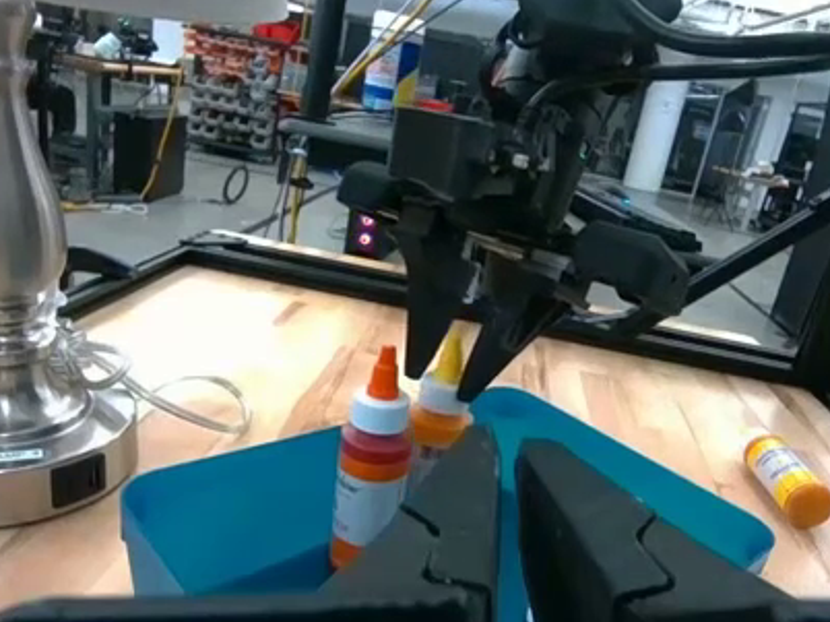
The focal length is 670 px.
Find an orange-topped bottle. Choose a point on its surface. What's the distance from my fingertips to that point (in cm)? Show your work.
Where the fingertips would meet: pixel (515, 458), depth ≈ 11.0 cm
Orange-topped bottle: pixel (376, 441), depth ≈ 32.6 cm
Ahead = object depth - fingertip depth = 32.6 - 11.0 = 21.6 cm
Right of the fingertips ≈ -4.8 cm
Down from the fingertips ≈ 2.9 cm
Straight-line distance = √(ahead² + right² + down²) = √(21.6² + (-4.8)² + 2.9²) = 22.3 cm
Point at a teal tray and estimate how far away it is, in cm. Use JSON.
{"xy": [226, 513], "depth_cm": 32.8}
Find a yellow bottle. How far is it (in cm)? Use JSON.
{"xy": [789, 480], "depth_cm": 53.8}
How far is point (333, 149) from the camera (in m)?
1.759
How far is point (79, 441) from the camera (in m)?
0.398
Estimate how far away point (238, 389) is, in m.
0.601
